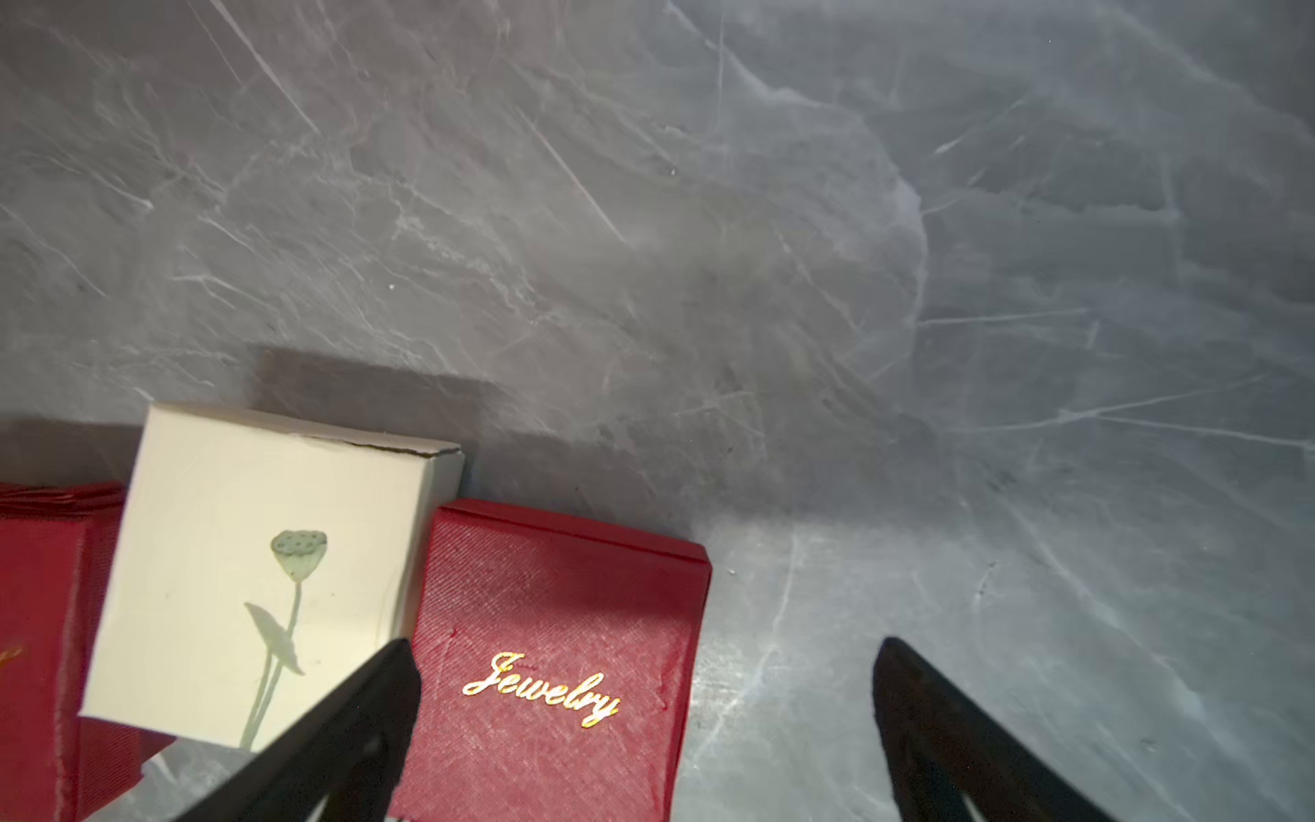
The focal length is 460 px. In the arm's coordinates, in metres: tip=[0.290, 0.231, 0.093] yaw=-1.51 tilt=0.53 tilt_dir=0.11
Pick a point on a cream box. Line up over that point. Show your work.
Cream box: pixel (248, 555)
Going straight down, the gripper lands at: (650, 597)
Gap right in the image ≈ -0.119 m
Gap up in the image ≈ 0.011 m
Image right, in the arm's axes = (cos(yaw), sin(yaw)) = (cos(-1.51), sin(-1.51)) = (0.061, -0.998)
Image up, in the arm's axes = (-sin(yaw), cos(yaw)) = (0.998, 0.061)
Move = gap right × image right + gap up × image up = -0.119 × (0.061, -0.998) + 0.011 × (0.998, 0.061) = (0.004, 0.119) m
New position = tip + move = (0.290, 0.231) + (0.004, 0.119) = (0.294, 0.350) m
Distance to move = √(0.004² + 0.119²) = 0.119 m
Lined up to begin with (within 0.02 m)? 0.119 ≥ 0.02, so no
